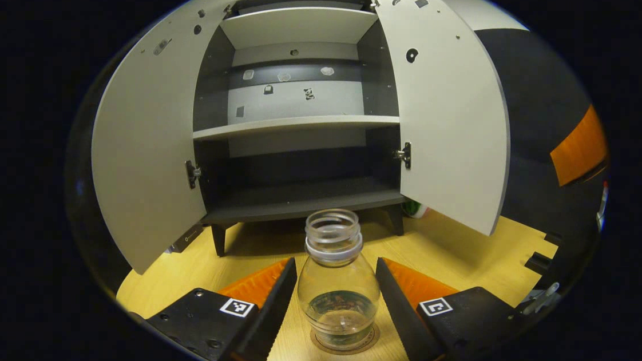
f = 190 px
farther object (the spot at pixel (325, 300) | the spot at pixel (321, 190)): The spot at pixel (321, 190)
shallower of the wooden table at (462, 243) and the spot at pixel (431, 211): The wooden table at (462, 243)
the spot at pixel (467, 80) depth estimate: 15.7 cm
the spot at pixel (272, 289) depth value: 9.4 cm
